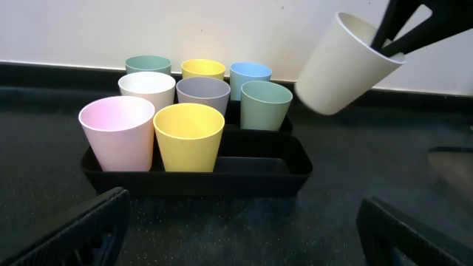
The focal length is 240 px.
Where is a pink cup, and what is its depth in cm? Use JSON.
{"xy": [115, 118], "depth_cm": 30.0}
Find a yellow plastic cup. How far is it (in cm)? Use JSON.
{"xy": [189, 123], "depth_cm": 31.3}
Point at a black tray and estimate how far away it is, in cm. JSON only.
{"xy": [263, 165], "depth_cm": 35.2}
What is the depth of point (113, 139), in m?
0.243
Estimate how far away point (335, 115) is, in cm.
53.3
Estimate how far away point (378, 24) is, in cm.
47.3
